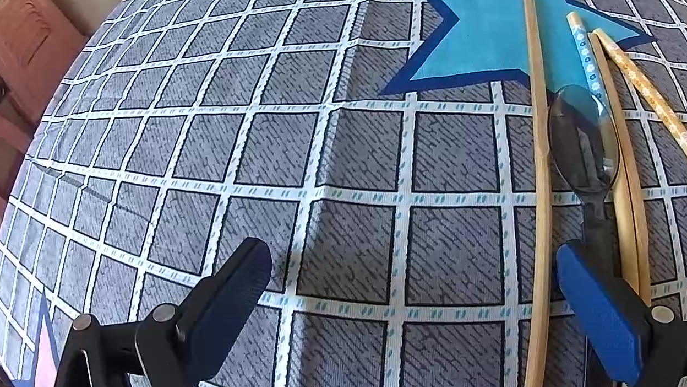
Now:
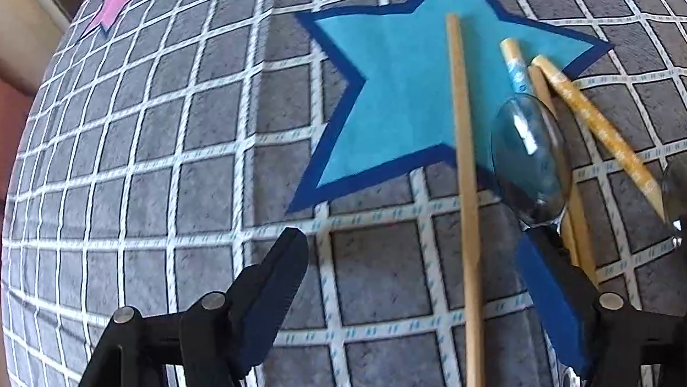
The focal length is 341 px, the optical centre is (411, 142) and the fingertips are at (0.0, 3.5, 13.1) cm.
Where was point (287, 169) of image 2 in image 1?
[384, 66]
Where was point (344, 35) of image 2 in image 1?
out of view
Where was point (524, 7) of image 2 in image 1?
out of view
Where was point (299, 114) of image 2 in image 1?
[400, 32]
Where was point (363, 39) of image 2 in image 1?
out of view
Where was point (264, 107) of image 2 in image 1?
[369, 23]
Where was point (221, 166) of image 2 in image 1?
[320, 57]
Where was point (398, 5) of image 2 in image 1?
out of view
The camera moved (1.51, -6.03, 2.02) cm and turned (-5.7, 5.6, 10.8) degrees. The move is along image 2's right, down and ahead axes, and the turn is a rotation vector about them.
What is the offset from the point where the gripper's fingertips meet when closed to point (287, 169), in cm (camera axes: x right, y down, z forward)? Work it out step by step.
Same point in image 1: (384, 66)
Lens distortion: small
With the camera's turn undone = (384, 66) rotated by (5.7, -5.6, -10.8) degrees = (331, 38)
Parallax in y = 38 − 169 = -131 px
Pixels from centre = 38 − 142 = -104 px
Depth = (focal length × move down − pixels from centre × move ahead) ÷ parallax = (341 × (-6.03) − (-104) × 2.02) ÷ (-131) = (-2056.23 − (-210.08)) ÷ (-131) = -1846.15 ÷ (-131) = 14.1 cm
Right of the camera ≈ -5.4 cm
Down from the camera ≈ 1.2 cm
From the fingertips = (right, down, depth) − fingertips = (-5.4, 1.2, 14.1) − (0.0, 3.5, 13.1) = (-5.4, -2.3, 1.0) cm
Is that point where the fingertips would close? no
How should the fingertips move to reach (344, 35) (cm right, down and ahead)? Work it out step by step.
Same point in image 1: out of view, so can't triangulate
Estimated depth ≈ 16.9 cm
Right of the camera ≈ -3.5 cm
Down from the camera ≈ -5.6 cm
From the fingertips = (right, down, depth) − fingertips = (-3.5, -5.6, 16.9) − (0.0, 3.5, 13.1) = (-3.5, -9.1, 3.8) cm
Is that point where the fingertips would close? no
